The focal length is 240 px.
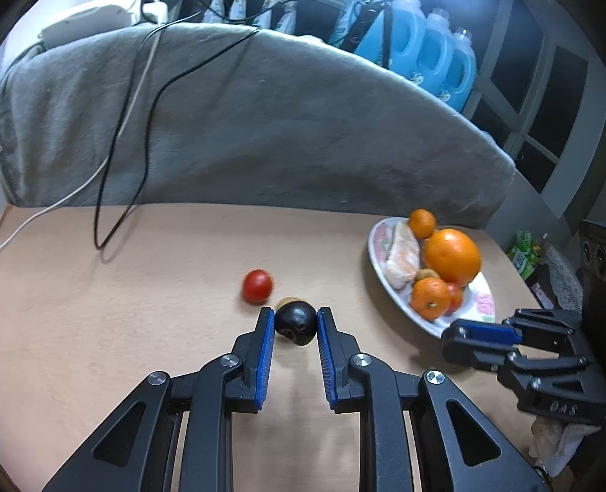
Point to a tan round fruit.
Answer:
(285,301)

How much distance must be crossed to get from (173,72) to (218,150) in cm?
9.0

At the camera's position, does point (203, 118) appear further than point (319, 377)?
Yes

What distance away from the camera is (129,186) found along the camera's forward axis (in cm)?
20.0

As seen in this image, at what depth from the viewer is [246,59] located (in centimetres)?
15.3

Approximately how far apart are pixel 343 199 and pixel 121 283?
0.26 m

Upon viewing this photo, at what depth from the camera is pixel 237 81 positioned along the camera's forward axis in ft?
0.54

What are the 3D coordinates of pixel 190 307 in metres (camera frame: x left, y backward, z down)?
(0.082, -0.160, 0.045)

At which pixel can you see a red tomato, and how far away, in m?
[257,286], 0.171 m

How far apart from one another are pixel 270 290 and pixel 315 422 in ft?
0.33

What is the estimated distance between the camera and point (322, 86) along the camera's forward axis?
0.611 ft

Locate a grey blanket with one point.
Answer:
[261, 121]

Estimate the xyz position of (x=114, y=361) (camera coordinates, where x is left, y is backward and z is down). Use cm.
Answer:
(12.3, -10.8, 7.5)

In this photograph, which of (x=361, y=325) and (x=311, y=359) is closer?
(x=311, y=359)

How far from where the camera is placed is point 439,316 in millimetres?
194

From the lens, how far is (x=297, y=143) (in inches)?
8.85

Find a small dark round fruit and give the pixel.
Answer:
(297,328)

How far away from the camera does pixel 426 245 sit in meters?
0.26

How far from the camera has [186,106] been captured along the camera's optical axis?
0.17 meters

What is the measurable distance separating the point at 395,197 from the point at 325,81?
7.40 inches

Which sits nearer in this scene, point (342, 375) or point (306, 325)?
point (342, 375)
